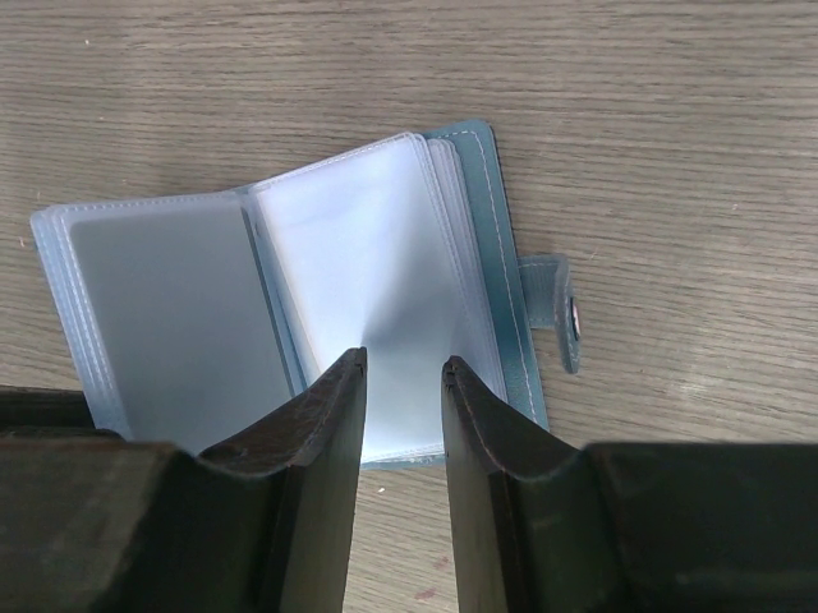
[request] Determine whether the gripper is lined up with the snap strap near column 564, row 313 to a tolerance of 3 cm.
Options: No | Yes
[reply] No
